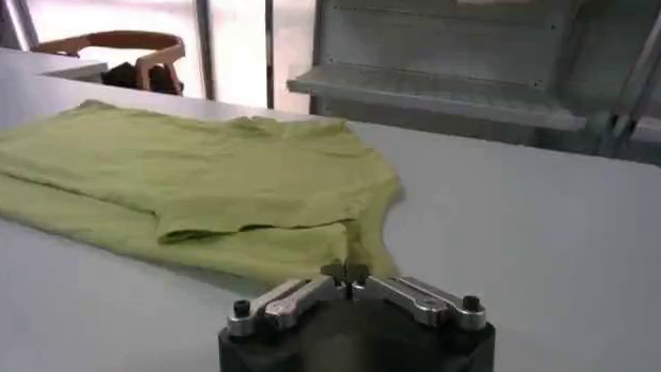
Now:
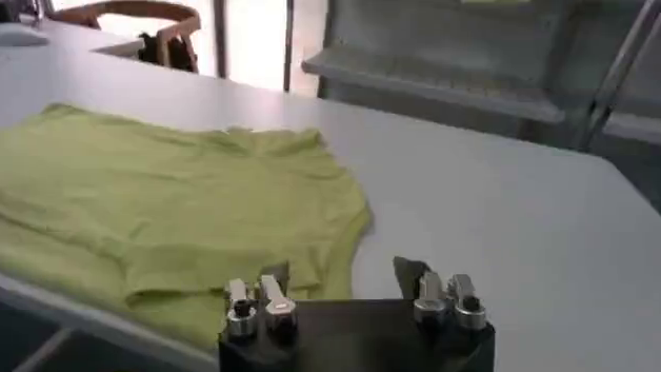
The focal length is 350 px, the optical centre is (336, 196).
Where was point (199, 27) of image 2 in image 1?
[183, 55]
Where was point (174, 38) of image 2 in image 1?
[156, 66]
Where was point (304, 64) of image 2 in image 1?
[290, 83]
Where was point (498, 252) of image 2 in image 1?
[555, 316]
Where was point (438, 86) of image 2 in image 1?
[438, 98]
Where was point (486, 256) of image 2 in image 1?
[538, 326]
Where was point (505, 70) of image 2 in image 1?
[510, 79]
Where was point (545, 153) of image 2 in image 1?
[581, 163]
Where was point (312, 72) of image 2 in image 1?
[298, 90]
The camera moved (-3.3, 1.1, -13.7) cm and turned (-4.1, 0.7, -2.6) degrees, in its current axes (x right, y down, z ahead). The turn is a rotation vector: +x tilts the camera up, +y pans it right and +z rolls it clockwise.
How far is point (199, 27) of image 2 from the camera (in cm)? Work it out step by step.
In image 1: (183, 55)
Lens distortion: small
Corrected for the turn = (183, 55) rotated by (4.1, -0.7, 2.6) degrees = (180, 17)
Shift in x = 180 - 199 = -19 px
Pixels from centre = 180 - 336 = -156 px
Depth = (focal length * move right - pixels from centre * move ahead) / shift = (350 * (-3.3) - (-156) * (-13.7)) / (-19) = (-1155 - 2137.2) / (-19) = -3292.2 / (-19) = 173.3 cm
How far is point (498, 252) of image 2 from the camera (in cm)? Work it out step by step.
In image 1: (555, 316)
Lens distortion: small
Corrected for the turn = (555, 316) rotated by (4.1, -0.7, 2.6) degrees = (539, 297)
Shift in y = 297 - 252 = 45 px
Pixels from centre = 297 - 196 = 101 px
Depth = (focal length * move down - pixels from centre * move ahead) / shift = (350 * 1.1 - 101 * (-13.7)) / 45 = (385 - (-1383.7)) / 45 = 1768.7 / 45 = 39.3 cm
